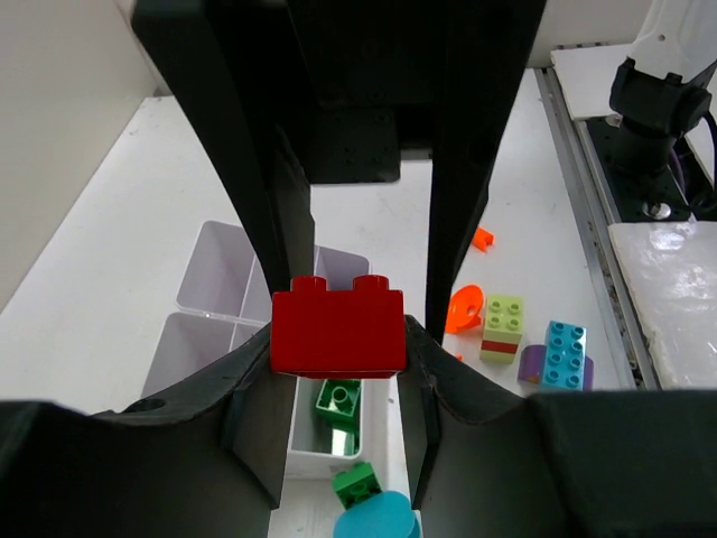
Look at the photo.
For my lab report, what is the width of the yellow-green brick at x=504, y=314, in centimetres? Maybe 3.1 cm.
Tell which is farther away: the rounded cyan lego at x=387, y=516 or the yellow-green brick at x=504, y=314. The more distant is the yellow-green brick.
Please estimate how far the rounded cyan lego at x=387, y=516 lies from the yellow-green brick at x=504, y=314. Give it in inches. Roughly 7.5 in in a straight line.
